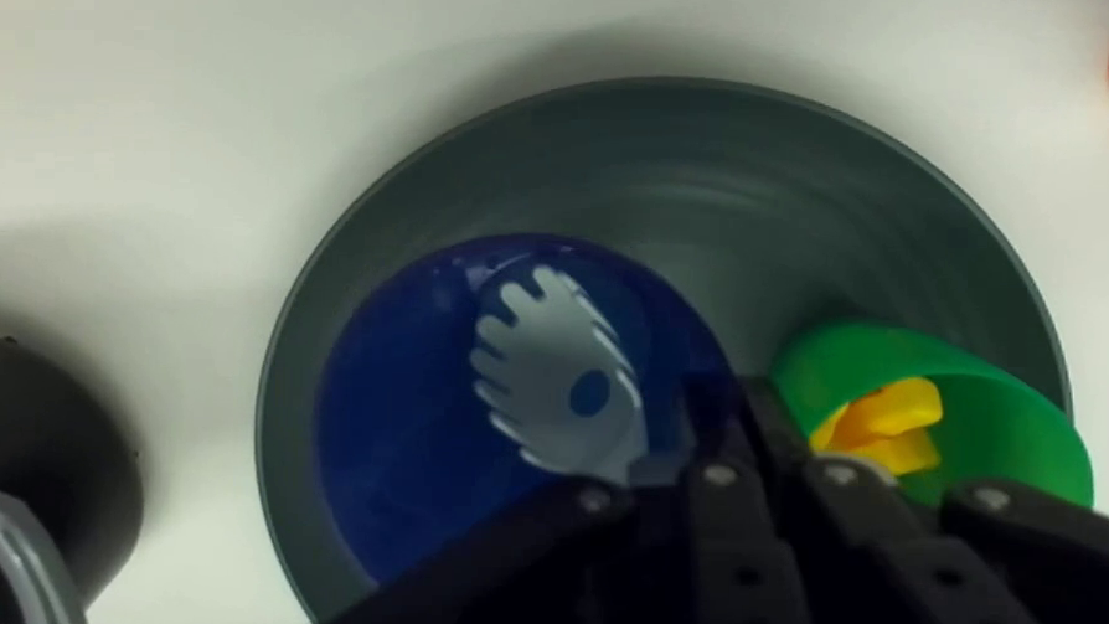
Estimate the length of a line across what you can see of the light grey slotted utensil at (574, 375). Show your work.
Real size ≈ 3.0 cm
Opposite edges: (489, 418), (622, 352)
Size in the image = √((622 - 489)² + (418 - 352)²) = 148 px
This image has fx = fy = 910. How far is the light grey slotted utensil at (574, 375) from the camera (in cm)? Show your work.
Depth = focal length · real size / size in the image = 910 · 3.0 / 148 = 18.4 cm
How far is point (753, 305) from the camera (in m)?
0.299
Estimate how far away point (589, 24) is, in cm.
27.3
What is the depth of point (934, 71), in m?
0.272
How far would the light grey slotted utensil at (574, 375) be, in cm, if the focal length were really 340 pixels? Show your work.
Depth = focal length · real size / size in the image = 340 · 3.0 / 148 = 6.9 cm
